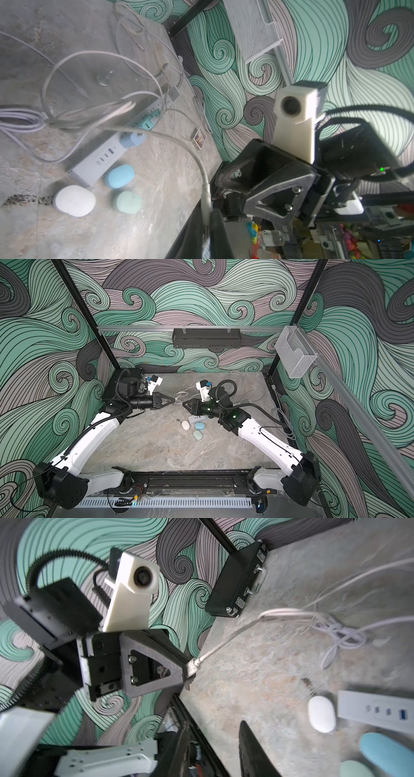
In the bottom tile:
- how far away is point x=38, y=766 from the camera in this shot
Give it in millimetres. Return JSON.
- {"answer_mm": 286}
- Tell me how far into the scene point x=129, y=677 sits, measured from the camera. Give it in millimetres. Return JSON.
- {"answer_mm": 149}
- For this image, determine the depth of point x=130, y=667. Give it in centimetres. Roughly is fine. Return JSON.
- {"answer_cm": 15}
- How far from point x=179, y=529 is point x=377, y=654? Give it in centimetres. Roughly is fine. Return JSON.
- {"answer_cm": 71}
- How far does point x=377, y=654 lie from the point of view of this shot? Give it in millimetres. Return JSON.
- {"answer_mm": 262}
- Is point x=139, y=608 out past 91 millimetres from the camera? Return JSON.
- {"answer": true}
